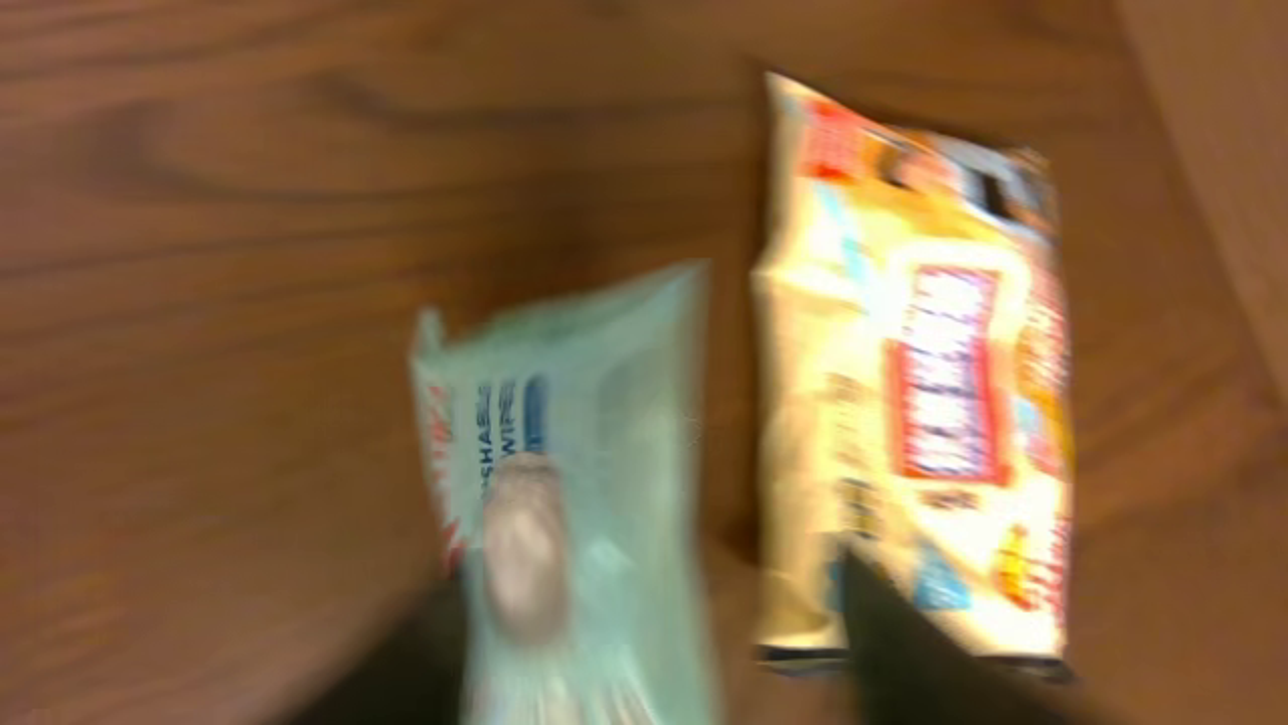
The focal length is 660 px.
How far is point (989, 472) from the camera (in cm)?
22.8
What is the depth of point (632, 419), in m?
0.249
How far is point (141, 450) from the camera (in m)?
0.209
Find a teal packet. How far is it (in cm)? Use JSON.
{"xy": [556, 399], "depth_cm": 24.3}
